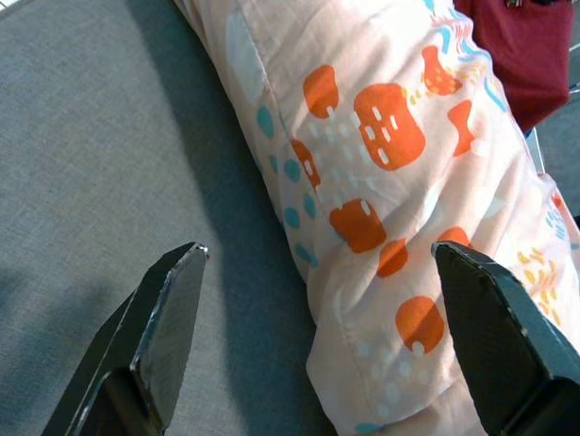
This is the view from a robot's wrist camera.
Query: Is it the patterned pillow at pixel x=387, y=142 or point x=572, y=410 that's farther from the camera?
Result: The patterned pillow at pixel x=387, y=142 lies farther out.
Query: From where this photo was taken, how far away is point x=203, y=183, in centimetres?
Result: Somewhere near 23.3 centimetres.
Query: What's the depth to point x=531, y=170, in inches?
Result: Looks like 9.5 inches.
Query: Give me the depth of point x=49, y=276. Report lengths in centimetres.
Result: Maybe 16.7 centimetres.
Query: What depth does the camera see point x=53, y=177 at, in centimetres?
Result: Looks like 18.0 centimetres.
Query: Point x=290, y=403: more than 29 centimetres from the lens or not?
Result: no
